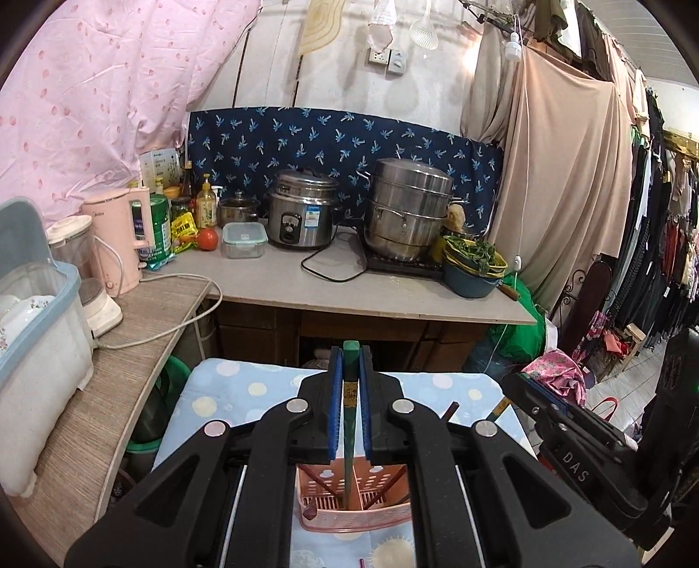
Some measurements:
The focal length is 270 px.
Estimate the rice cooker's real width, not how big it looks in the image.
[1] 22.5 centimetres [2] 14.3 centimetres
1
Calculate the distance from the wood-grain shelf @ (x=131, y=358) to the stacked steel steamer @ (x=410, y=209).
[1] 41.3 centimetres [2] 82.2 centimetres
2
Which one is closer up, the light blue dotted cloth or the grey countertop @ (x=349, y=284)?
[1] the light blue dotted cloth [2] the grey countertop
1
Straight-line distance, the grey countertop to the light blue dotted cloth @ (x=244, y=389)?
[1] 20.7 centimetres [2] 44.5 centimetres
2
